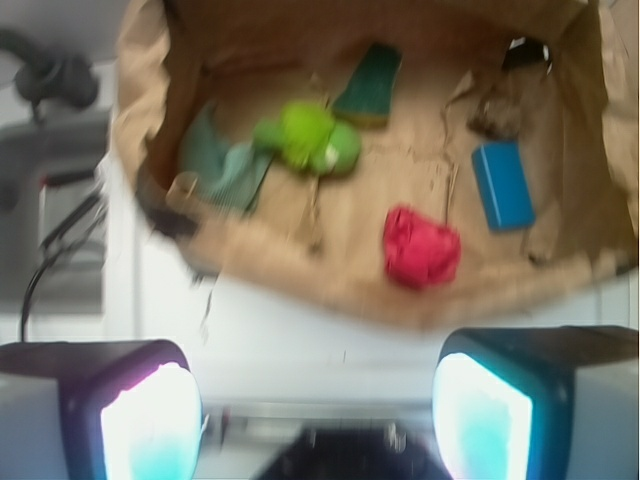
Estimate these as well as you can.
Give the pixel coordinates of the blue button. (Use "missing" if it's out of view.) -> missing
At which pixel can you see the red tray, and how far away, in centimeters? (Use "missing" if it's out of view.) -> missing
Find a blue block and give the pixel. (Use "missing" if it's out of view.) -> x=501, y=185
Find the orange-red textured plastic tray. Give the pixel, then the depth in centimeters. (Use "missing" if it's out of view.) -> missing
